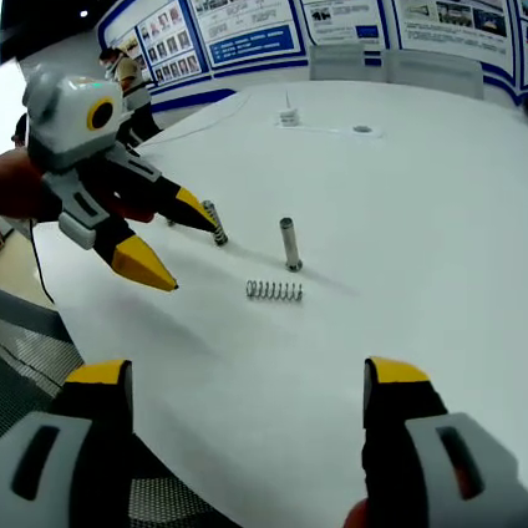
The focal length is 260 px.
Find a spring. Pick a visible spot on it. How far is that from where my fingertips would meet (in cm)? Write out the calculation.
Where the fingertips would meet: pixel (257, 359), depth ~ 12.5 cm
Spring: pixel (278, 292), depth ~ 24.3 cm
Ahead = object depth - fingertip depth = 24.3 - 12.5 = 11.8 cm
Right of the fingertips ~ 2.3 cm
Down from the fingertips ~ -1.3 cm
Straight-line distance = sqrt(ahead**2 + right**2 + down**2) = sqrt(11.8**2 + 2.3**2 + (-1.3)**2) = 12.1 cm
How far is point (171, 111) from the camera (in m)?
3.432
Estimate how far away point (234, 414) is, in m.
0.166
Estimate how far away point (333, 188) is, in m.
0.345
